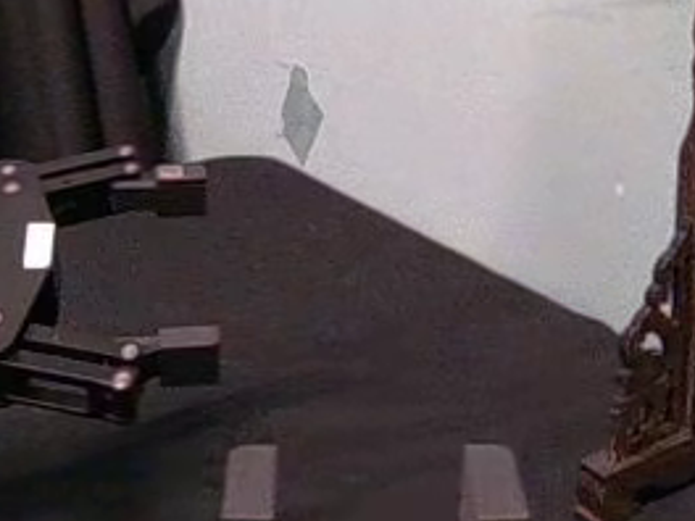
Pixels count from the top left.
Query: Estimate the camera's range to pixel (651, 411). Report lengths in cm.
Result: 39.2 centimetres
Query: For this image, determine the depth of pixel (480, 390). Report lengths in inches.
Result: 19.2 inches
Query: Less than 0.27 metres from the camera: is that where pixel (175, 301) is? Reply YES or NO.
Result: NO
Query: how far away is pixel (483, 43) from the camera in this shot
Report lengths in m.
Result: 0.566 metres
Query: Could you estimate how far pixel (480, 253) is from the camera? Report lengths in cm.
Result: 62.2 centimetres
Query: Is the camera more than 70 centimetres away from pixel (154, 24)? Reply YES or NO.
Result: YES
